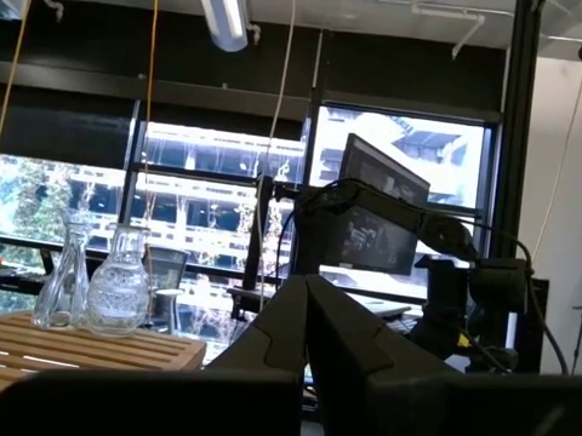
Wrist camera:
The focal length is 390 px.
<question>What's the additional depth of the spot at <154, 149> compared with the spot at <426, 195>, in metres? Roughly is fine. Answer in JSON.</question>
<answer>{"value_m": 1.7}</answer>
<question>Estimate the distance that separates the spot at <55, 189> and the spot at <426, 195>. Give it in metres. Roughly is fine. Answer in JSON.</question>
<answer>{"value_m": 3.0}</answer>
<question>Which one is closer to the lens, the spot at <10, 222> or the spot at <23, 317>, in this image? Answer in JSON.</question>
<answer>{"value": "spot at <23, 317>"}</answer>
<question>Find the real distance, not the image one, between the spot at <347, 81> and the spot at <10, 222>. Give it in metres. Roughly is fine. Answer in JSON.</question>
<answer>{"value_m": 3.1}</answer>
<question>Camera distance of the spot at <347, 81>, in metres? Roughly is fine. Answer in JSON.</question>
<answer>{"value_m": 3.4}</answer>
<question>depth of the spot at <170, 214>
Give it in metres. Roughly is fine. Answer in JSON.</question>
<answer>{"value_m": 3.3}</answer>
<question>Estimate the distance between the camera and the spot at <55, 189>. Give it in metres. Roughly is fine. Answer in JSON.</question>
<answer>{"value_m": 3.2}</answer>
